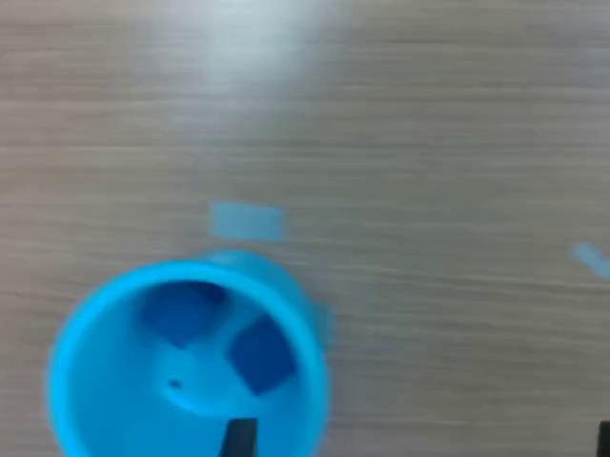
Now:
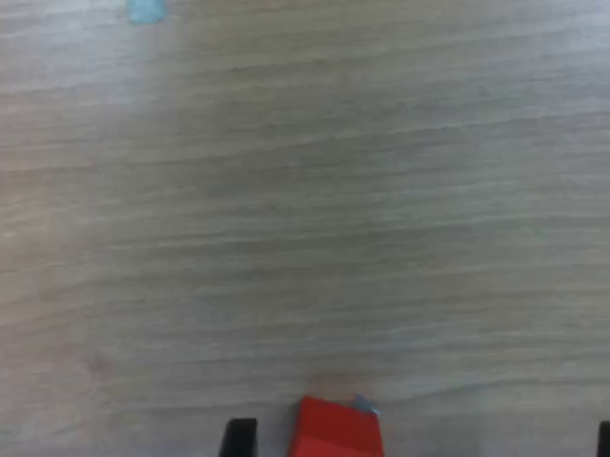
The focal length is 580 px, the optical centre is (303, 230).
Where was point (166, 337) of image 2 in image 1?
out of view
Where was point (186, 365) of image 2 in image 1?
out of view
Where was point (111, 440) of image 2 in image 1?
out of view
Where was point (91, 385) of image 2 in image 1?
out of view
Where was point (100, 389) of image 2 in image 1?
out of view
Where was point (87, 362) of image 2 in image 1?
out of view
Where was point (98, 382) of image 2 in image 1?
out of view
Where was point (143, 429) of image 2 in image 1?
out of view
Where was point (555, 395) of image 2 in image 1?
out of view
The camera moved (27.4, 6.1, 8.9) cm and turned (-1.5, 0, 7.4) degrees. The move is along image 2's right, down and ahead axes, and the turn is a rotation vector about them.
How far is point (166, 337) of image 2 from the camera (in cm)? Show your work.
In image 1: out of view, so can't triangulate
Depth by eye ≈ 19.1 cm
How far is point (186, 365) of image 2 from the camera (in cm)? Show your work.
In image 1: out of view, so can't triangulate
Depth by eye ≈ 19.3 cm
